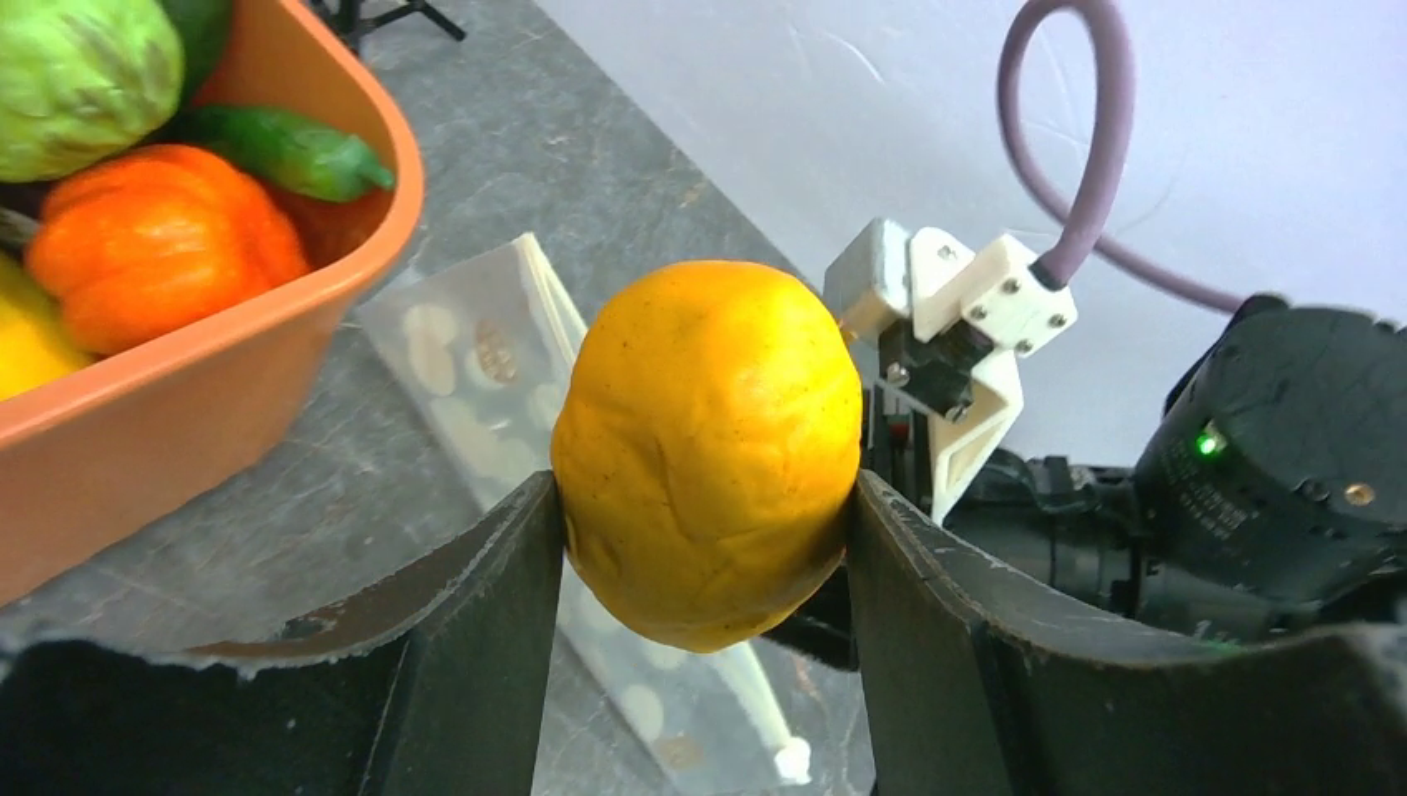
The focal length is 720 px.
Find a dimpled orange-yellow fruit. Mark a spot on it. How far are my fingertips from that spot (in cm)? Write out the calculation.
Where the fingertips would meet: pixel (705, 490), depth ≈ 14.9 cm
Dimpled orange-yellow fruit: pixel (705, 438), depth ≈ 11.0 cm
Ahead = object depth − fingertip depth = 11.0 − 14.9 = -3.9 cm
Right of the fingertips ≈ 0.1 cm
Down from the fingertips ≈ -1.3 cm
Total distance = √(ahead² + right² + down²) = √((-3.9)² + 0.1² + (-1.3)²) = 4.1 cm
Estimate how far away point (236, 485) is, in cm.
32.4
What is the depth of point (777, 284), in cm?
12.0
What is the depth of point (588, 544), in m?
0.13
